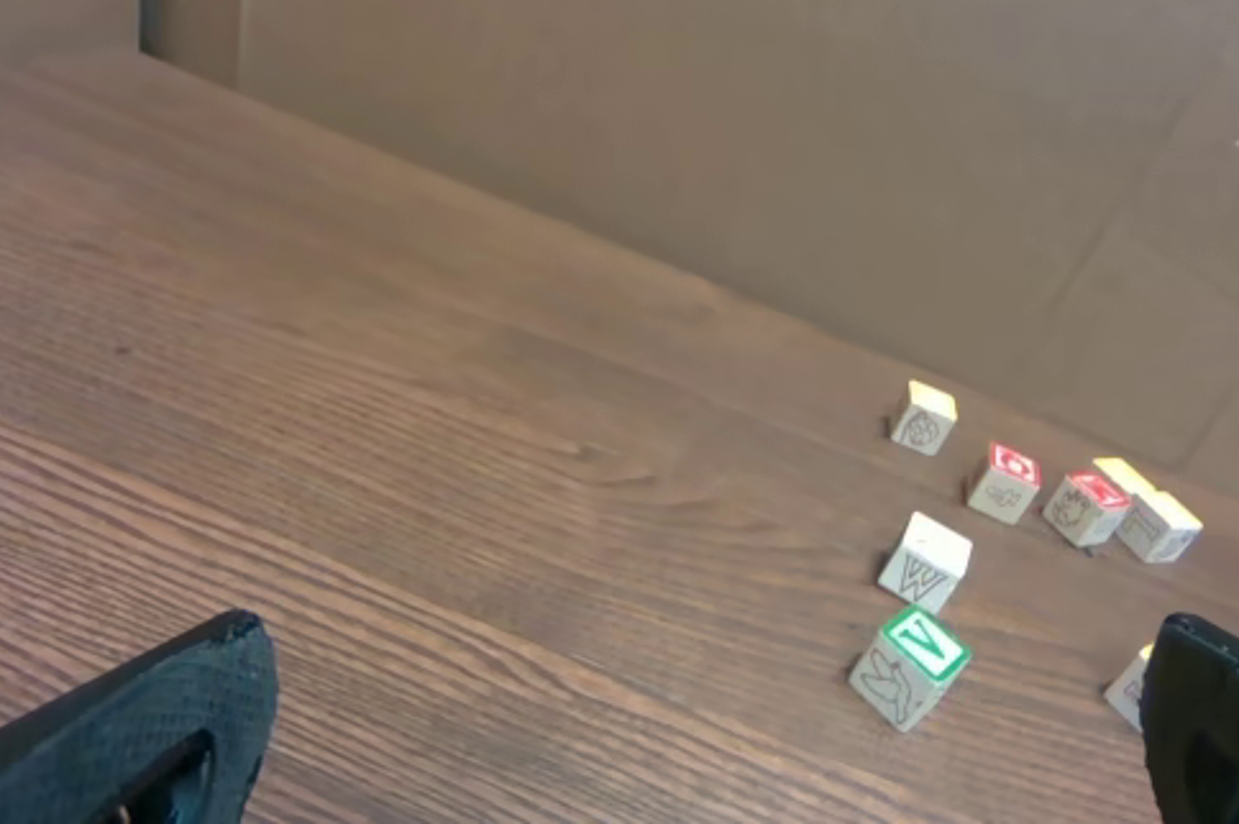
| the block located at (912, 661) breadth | 4.1 centimetres |
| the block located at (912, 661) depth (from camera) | 31.1 centimetres |
